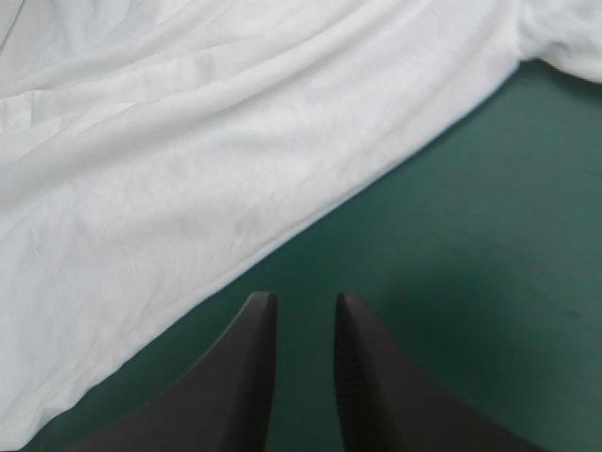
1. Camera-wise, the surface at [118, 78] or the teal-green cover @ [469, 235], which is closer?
teal-green cover @ [469, 235]
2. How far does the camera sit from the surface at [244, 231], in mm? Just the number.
237
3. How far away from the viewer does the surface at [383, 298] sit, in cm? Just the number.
21.1
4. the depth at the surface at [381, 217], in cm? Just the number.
21.8
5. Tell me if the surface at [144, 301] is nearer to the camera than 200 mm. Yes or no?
No.
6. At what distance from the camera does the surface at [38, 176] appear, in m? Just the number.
0.274
